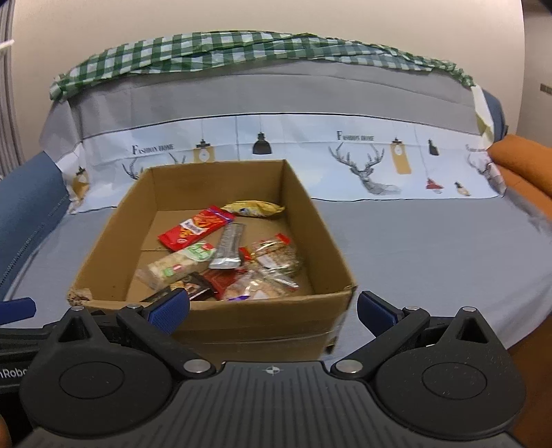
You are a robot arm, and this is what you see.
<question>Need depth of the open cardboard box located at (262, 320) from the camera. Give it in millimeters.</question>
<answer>Approximately 215 millimetres</answer>
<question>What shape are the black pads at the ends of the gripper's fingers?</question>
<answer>Roughly rectangular with rounded corners</answer>
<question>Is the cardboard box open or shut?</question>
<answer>The cardboard box is open at the top.</answer>
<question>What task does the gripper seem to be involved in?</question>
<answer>Packing or unpacking snack packets</answer>
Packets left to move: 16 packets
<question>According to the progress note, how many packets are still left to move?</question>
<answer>There are 16 packets left to move.</answer>
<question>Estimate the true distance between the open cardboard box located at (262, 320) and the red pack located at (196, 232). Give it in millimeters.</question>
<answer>Approximately 261 millimetres</answer>
